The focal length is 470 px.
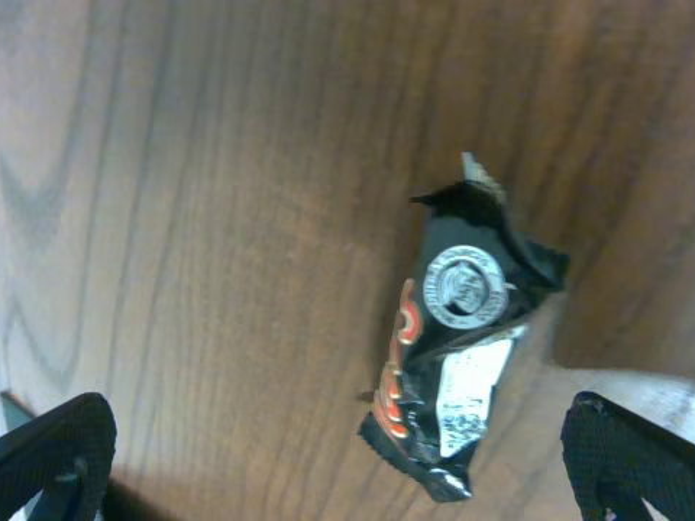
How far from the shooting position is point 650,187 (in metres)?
0.086

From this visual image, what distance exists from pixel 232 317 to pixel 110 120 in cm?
7.3

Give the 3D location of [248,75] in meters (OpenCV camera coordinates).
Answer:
(-0.025, -0.046, 0.115)

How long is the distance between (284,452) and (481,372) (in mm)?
94

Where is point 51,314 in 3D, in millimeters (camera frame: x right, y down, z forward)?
(-137, 25, 212)

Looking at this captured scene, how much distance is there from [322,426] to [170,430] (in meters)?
0.086

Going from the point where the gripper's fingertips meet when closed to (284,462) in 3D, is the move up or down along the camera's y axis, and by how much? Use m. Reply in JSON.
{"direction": "down", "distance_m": 0.039}

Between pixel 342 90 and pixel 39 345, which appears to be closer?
pixel 342 90

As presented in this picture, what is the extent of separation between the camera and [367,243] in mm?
118

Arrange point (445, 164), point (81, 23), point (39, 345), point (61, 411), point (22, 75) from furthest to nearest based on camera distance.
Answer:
point (39, 345), point (22, 75), point (81, 23), point (445, 164), point (61, 411)

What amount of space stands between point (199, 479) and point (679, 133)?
212 mm

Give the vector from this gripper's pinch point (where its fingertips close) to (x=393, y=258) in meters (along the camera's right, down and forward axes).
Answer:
(0.014, -0.035, 0.022)

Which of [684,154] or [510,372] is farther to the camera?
[510,372]

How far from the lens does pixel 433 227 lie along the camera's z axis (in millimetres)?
93

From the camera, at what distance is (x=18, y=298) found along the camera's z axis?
0.222 meters

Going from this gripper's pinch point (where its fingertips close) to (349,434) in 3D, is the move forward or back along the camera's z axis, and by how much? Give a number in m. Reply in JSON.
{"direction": "forward", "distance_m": 0.054}

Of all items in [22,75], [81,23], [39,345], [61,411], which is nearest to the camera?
[61,411]

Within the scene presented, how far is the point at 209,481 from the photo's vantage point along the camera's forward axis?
20.2cm

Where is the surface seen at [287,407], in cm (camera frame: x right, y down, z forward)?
(-2.0, 5.0, 15.8)

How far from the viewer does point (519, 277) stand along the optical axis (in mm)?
81

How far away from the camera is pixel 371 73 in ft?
0.333

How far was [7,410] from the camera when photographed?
28.7 cm

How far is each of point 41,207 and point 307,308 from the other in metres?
0.124

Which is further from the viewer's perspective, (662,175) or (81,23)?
(81,23)

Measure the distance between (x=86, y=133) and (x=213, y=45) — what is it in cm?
6.5

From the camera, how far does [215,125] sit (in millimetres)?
126

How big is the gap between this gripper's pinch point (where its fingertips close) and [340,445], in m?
0.064
